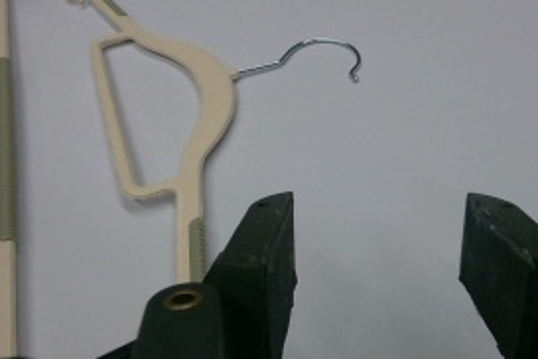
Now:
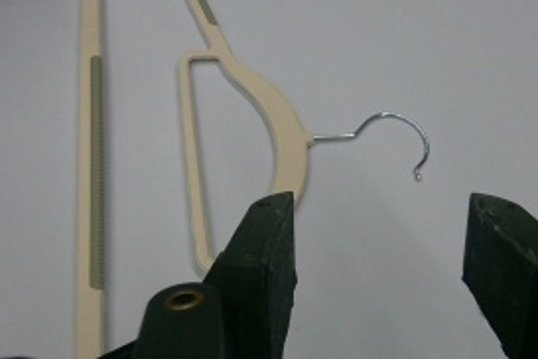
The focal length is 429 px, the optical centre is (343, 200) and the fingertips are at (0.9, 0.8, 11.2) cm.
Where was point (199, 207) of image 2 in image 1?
[122, 152]
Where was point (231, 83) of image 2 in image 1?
[147, 54]
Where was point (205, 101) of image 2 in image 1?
[122, 73]
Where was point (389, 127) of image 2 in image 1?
[316, 50]
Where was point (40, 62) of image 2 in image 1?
out of view
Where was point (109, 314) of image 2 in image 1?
[23, 265]
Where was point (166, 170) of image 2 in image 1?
[85, 131]
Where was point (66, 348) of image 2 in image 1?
out of view
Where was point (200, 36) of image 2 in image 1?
[110, 27]
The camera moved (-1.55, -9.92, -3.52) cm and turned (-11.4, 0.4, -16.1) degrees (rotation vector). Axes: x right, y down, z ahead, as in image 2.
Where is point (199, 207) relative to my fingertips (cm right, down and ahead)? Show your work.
In image 1: (122, 152)
Lens distortion: small
With the camera's turn undone = (122, 152) rotated by (11.4, -0.4, 16.1) degrees = (141, -2)
Disparity in y = -2 − 207 = -209 px
Pixels from centre = -2 − 200 = -202 px
Depth = (focal length × move down − pixels from centre × move ahead) / disparity = (429 × (-9.92) − (-202) × (-3.52)) / (-209) = (-4255.68 − 711.04) / (-209) = -4966.72 / (-209) = 23.8 cm
Right of the camera = (x − centre x) × depth / focal length = (199 − 343) × 23.8 / 429 = -8.0 cm
Down from the camera = (y − centre y) × depth / focal length = (207 − 200) × 23.8 / 429 = 0.4 cm
From the fingertips = (right, down, depth) − fingertips = (-8.0, 0.4, 23.8) − (0.9, 0.8, 11.2) = (-8.9, -0.4, 12.6) cm
Is that point where the fingertips would close? no
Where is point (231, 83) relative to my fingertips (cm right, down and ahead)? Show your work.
In image 1: (147, 54)
Lens distortion: small
With the camera's turn undone = (147, 54) rotated by (11.4, -0.4, 16.1) degrees = (188, -106)
Disparity in y = -106 − 83 = -189 px
Pixels from centre = -106 − 200 = -306 px
Depth = (focal length × move down − pixels from centre × move ahead) / disparity = (429 × (-9.92) − (-306) × (-3.52)) / (-189) = (-4255.68 − 1077.12) / (-189) = -5332.8 / (-189) = 28.2 cm
Right of the camera = (x − centre x) × depth / focal length = (231 − 343) × 28.2 / 429 = -7.4 cm
Down from the camera = (y − centre y) × depth / focal length = (83 − 200) × 28.2 / 429 = -7.7 cm
From the fingertips = (right, down, depth) − fingertips = (-7.4, -7.7, 28.2) − (0.9, 0.8, 11.2) = (-8.3, -8.5, 17.0) cm
Is that point where the fingertips would close? no
